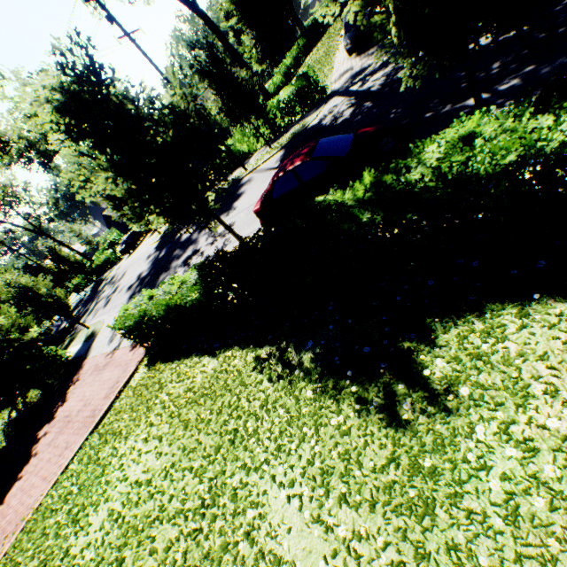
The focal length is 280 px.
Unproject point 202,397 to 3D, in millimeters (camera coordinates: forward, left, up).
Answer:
(6539, 1870, -2626)

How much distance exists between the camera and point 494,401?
9.74 feet

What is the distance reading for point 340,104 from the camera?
14898 millimetres

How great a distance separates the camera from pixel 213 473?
462 centimetres

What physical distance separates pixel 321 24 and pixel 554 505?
69551 millimetres

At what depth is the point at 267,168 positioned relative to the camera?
663 inches

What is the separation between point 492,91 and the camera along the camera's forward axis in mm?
7035

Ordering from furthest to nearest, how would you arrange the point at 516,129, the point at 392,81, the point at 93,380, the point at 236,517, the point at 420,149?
1. the point at 93,380
2. the point at 392,81
3. the point at 420,149
4. the point at 236,517
5. the point at 516,129

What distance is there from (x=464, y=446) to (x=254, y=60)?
66.7 m

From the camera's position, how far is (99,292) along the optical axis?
31.6 m

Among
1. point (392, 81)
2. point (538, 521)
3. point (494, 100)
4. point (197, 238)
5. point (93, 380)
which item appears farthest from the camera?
point (197, 238)

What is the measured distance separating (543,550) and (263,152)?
2099 cm

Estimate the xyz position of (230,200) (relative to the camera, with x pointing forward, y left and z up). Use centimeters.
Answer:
(1784, 332, 521)

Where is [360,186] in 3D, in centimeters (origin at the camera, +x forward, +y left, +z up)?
(479, -130, 164)

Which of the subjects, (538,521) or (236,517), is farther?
(236,517)

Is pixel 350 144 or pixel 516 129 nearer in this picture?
pixel 516 129

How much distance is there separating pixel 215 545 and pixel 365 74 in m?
19.1

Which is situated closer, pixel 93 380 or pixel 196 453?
pixel 196 453

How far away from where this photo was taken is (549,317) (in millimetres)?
3256

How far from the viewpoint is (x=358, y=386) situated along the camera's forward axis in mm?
4180

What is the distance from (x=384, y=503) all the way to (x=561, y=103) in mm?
4792

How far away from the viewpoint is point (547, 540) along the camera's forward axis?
2.14 m

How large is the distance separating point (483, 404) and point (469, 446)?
468 mm
